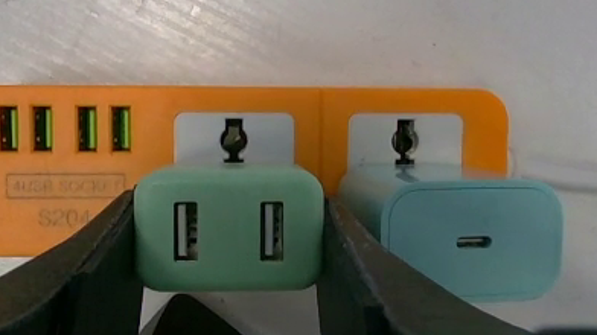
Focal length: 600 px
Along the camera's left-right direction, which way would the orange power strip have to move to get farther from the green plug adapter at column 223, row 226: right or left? left
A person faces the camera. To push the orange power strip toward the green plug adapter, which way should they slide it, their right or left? left
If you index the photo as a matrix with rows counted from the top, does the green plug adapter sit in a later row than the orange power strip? yes
